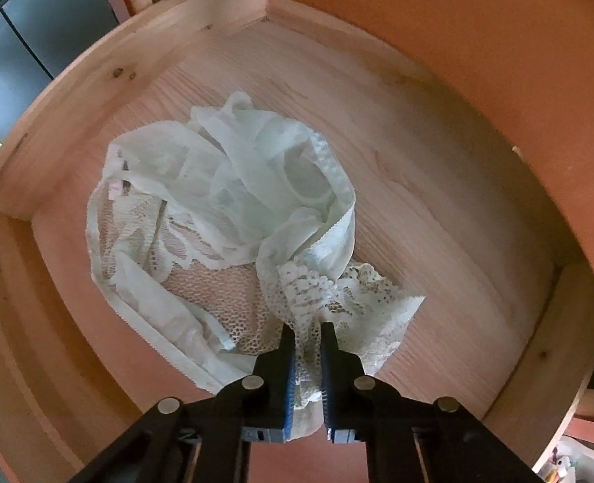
[INFO] closer to viewer the surface at (321, 92) vs the surface at (290, 243): the surface at (290, 243)
[INFO] camera-to-drawer at (454, 193) distance: 14.3cm
[INFO] the underwear at (220, 211) vs the surface at (401, 87) nearer: the underwear at (220, 211)
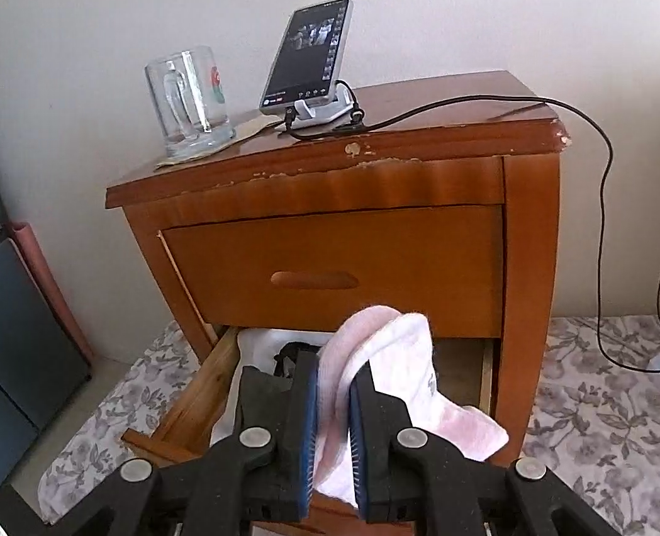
[INFO] closer to viewer the stand at (324, 112) vs the open drawer at (195, 409): the stand
[INFO] camera-to-surface at (292, 2) distance: 56.8cm
[INFO] the surface at (568, 502) vs the surface at (374, 414) nearer: the surface at (568, 502)
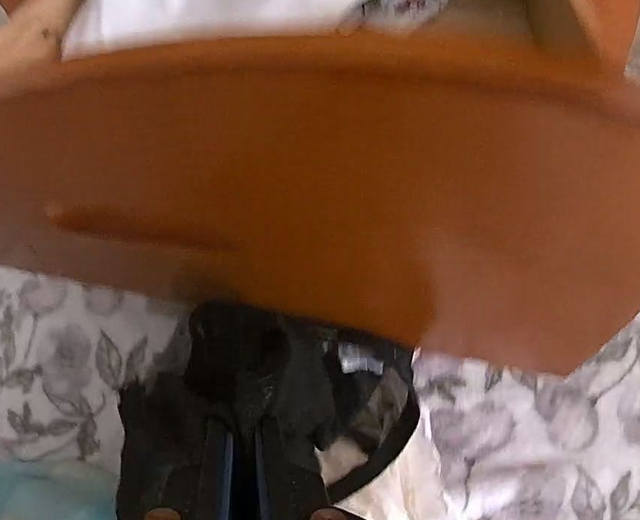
[INFO] closer to viewer the surface at (362, 422) vs the pulled-out wooden drawer at (304, 201): the pulled-out wooden drawer at (304, 201)
[INFO] camera-to-surface at (259, 98) distance: 10.3cm
[INFO] the surface at (501, 381) vs the surface at (106, 155) nearer: the surface at (106, 155)
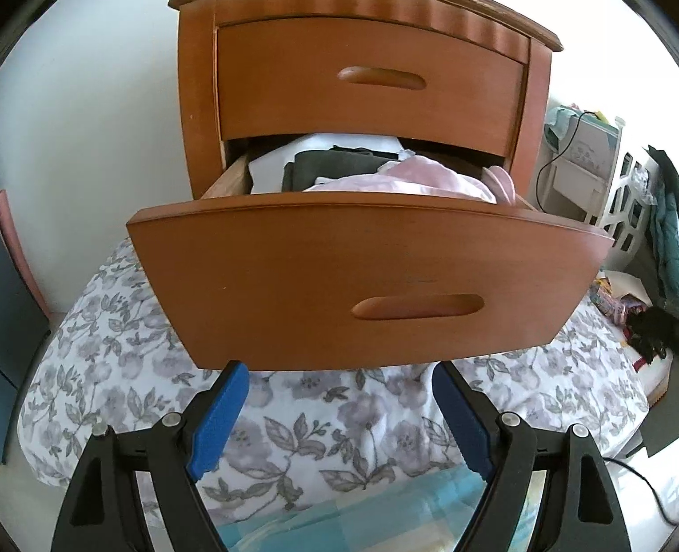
[INFO] closer to viewer the top drawer at (371, 84) vs the surface at (225, 352): the surface at (225, 352)
[INFO] camera-to-pulled-out drawer at (367, 275) distance: 16.0cm
[INFO] the dark folded garment at (322, 168) vs the surface at (528, 148) nearer: the dark folded garment at (322, 168)
